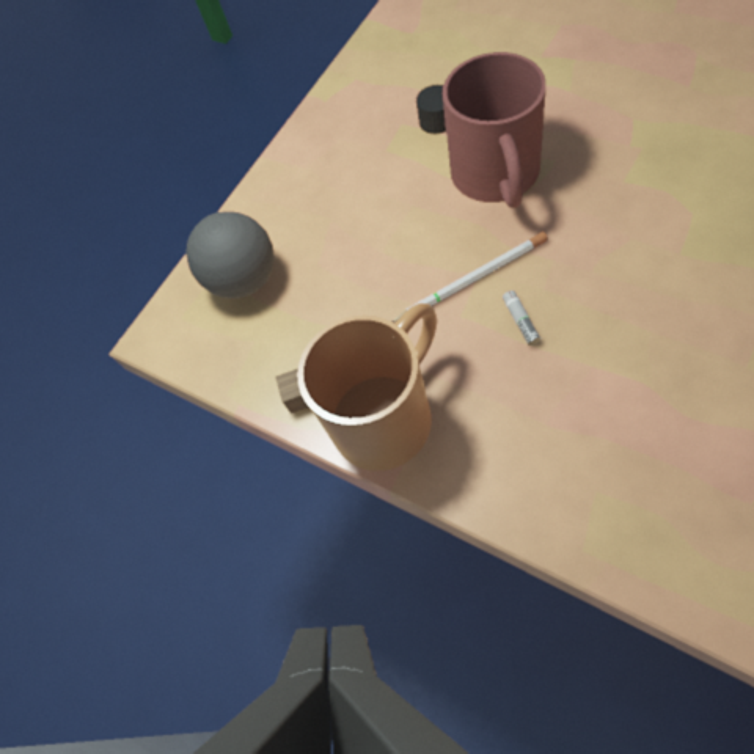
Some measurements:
Shift the hand to face the mug @ (489,142): how much over and up or down? Tell me briefly.
Answer:
Approximately 4.1 inches to the right and 6.5 inches up.
Along the approach axis only, how far from the fingertips to the pencil? Tell me briefly.
Answer:
15.5 inches forward.
To aim at the ball, must I shift up or down in what my camera sees? Tell me briefly.
Answer:
Up, in the camera frame.
How far forward, along the gripper's axis, is the mug @ (489,142) from the tips of the jaws? Tell me briefly.
Answer:
15.3 inches forward.
